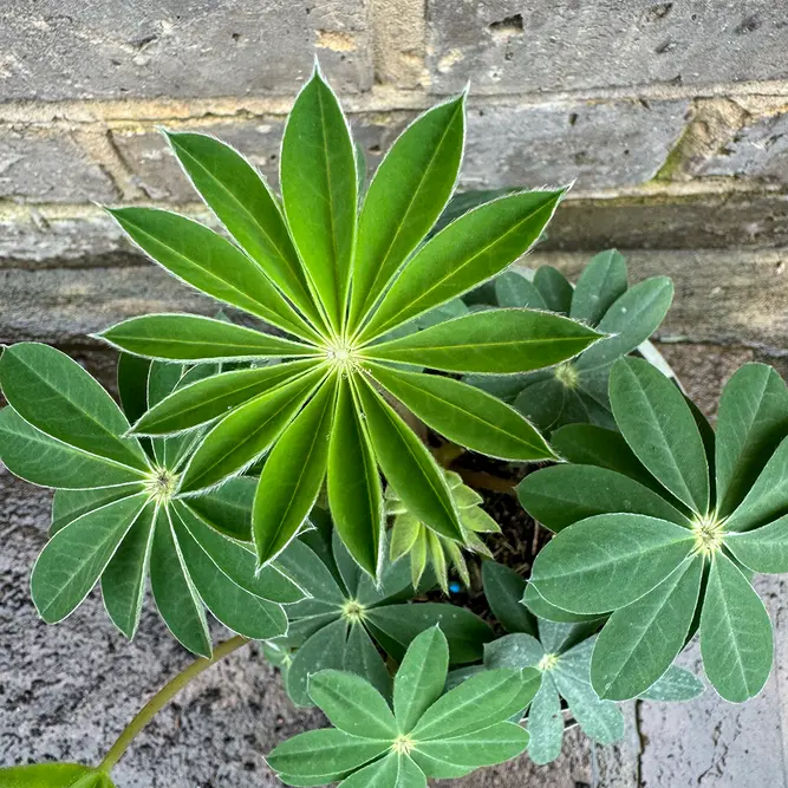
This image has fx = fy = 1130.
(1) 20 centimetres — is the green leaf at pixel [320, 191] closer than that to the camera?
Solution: nope
